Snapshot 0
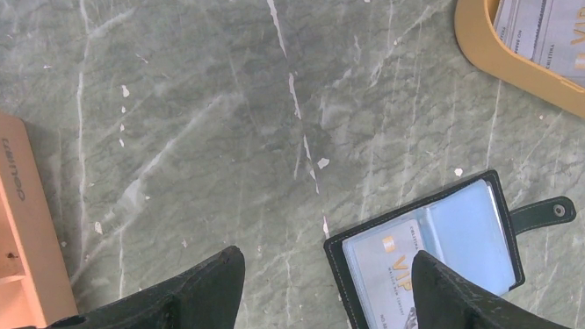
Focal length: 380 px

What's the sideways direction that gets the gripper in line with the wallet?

right

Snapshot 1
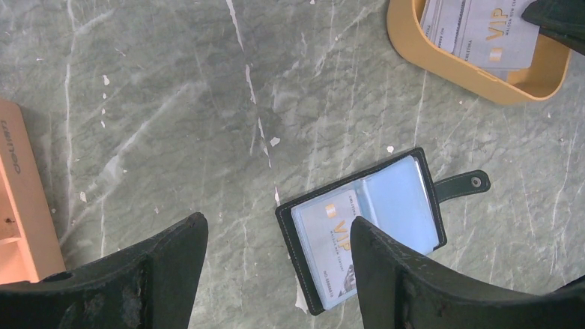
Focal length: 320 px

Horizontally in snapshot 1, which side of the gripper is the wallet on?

right

